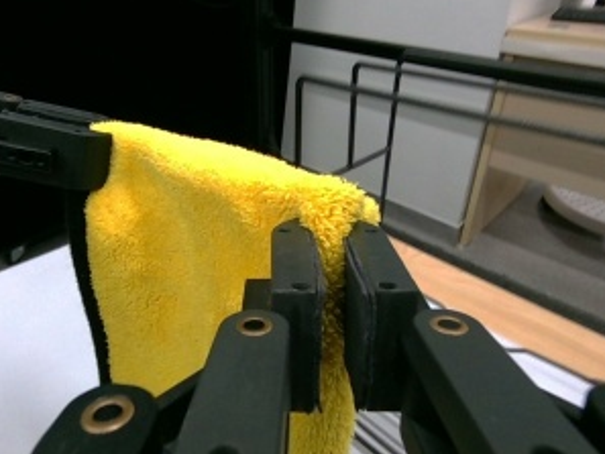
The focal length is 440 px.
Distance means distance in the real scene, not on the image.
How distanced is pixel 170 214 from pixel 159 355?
0.193 ft

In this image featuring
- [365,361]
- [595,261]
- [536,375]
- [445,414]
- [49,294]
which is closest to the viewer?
[445,414]

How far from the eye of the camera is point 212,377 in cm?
5.5

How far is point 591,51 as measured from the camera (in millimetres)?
1115

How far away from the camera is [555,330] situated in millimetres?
473

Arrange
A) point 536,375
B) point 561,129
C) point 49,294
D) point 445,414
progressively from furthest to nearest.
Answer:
1. point 561,129
2. point 49,294
3. point 536,375
4. point 445,414

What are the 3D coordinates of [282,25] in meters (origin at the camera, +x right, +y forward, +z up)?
(-0.067, 1.416, 0.649)

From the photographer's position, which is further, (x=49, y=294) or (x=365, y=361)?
(x=49, y=294)

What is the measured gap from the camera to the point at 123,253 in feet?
0.562

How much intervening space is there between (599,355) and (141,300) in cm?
46.1

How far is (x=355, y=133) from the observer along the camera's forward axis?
1737mm

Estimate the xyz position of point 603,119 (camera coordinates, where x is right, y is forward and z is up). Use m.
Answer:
(0.796, 1.197, 0.286)

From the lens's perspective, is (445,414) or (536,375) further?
(536,375)

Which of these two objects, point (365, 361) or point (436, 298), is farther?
point (436, 298)

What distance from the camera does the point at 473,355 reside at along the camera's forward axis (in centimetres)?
6.4

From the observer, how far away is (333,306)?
0.094 meters

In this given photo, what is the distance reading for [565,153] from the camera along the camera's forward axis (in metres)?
1.295

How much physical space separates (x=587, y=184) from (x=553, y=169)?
97mm

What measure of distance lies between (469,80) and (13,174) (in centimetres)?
139.5

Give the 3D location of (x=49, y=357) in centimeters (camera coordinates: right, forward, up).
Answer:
(-23.7, 40.2, -12.2)

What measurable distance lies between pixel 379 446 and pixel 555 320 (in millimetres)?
266

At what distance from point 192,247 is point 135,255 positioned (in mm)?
33

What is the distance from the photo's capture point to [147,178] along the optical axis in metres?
0.163
